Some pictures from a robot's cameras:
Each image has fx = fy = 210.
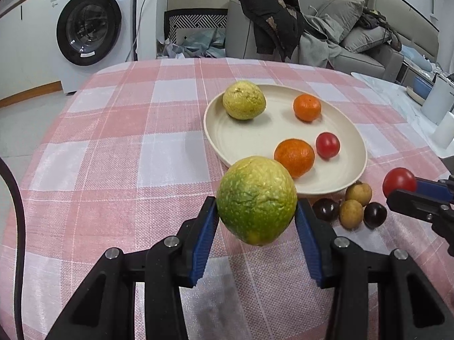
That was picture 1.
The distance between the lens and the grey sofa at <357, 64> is 123.2 cm.
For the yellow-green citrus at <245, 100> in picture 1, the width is 4.9 cm.
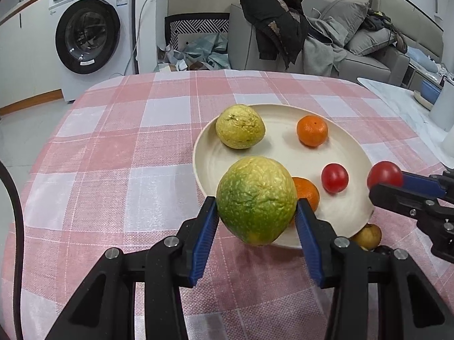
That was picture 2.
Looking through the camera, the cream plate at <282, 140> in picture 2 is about 25.8 cm away.
